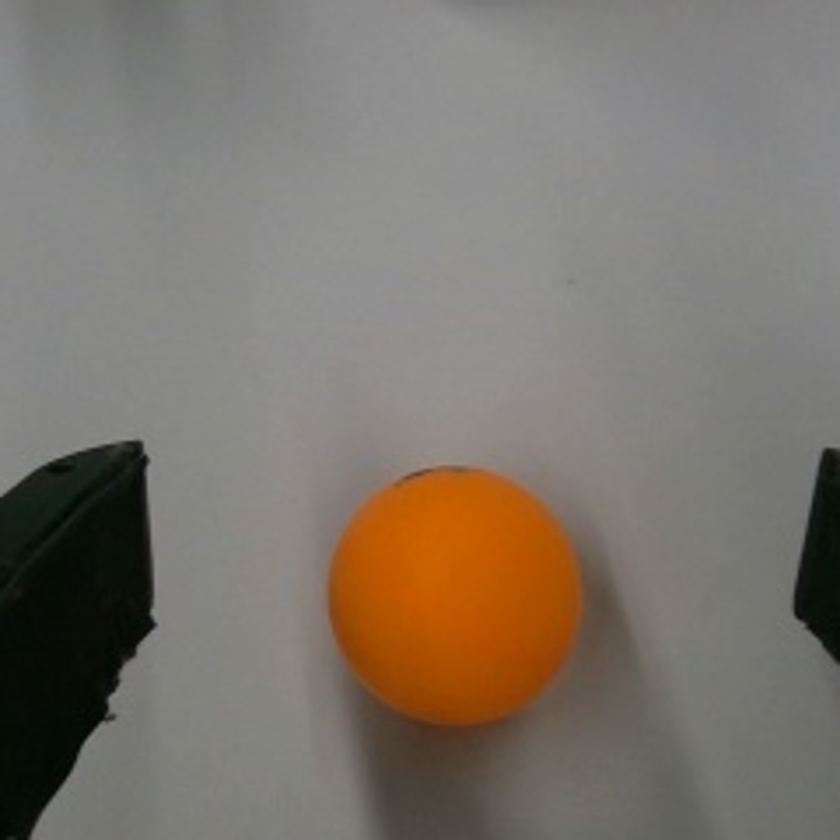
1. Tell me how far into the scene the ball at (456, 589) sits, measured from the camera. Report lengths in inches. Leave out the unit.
4.3
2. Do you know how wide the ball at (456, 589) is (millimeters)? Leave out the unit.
39
